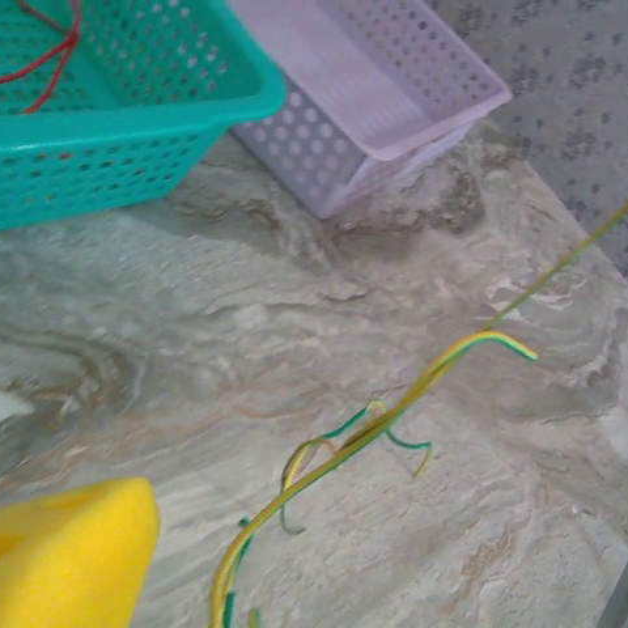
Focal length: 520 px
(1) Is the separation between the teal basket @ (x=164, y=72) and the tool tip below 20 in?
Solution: Yes.
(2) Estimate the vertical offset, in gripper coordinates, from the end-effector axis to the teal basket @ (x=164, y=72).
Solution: Up by 2.8 in.
